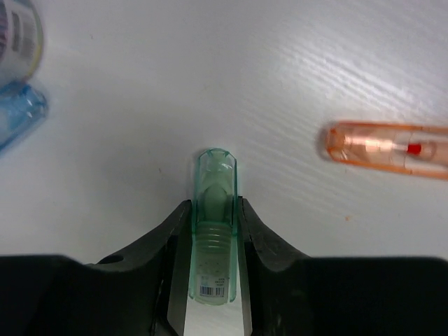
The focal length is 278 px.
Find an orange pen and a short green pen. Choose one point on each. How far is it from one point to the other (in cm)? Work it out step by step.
Orange pen: pixel (385, 148), depth ≈ 13.4 cm
Short green pen: pixel (214, 241), depth ≈ 13.6 cm
Difference across the image ≈ 9.6 cm
Depth difference = 13.6 - 13.4 = 0.2 cm
Total distance = √(difference across the image² + depth difference²) = √(9.6² + 0.2²) = 9.6 cm
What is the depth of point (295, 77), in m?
0.135
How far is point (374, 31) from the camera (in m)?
0.129
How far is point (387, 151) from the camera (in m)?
0.135
